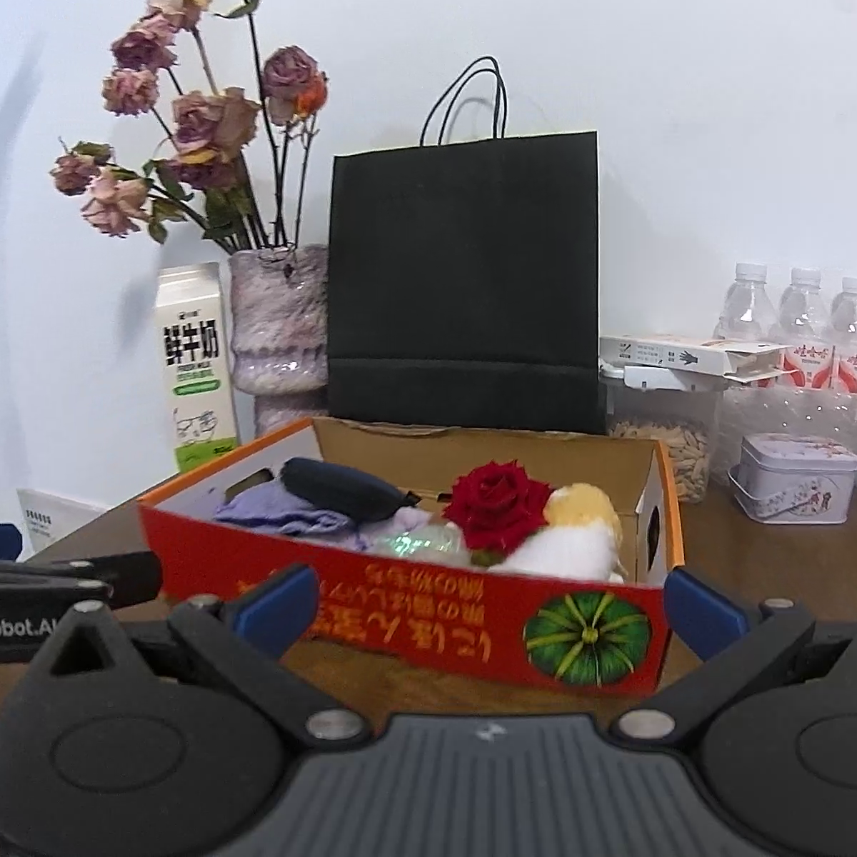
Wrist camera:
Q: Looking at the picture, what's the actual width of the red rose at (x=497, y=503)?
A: approximately 4.9 cm
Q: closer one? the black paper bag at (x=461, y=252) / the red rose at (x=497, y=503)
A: the red rose
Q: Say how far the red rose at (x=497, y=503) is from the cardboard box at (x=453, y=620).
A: approximately 7.1 cm
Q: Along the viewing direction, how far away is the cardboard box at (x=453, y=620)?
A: approximately 24.6 cm
